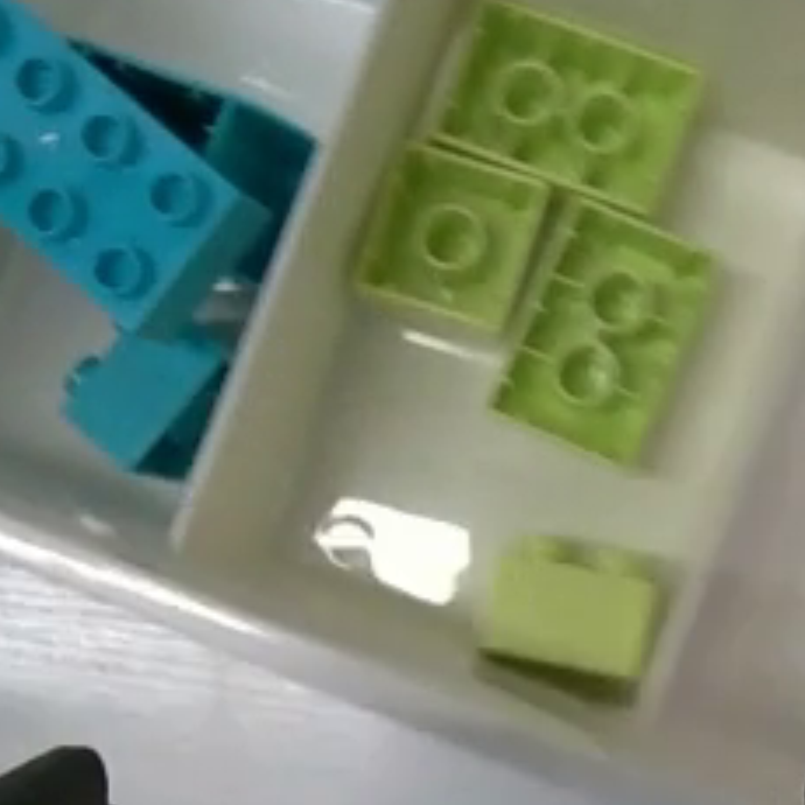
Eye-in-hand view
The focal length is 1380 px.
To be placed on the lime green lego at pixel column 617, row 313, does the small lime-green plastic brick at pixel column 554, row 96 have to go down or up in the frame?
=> Down
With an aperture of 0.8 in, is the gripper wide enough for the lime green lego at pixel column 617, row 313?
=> No
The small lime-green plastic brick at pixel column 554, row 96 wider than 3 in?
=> No
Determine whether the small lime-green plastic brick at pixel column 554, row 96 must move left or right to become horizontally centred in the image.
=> Left
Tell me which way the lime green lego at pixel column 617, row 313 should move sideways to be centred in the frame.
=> Left
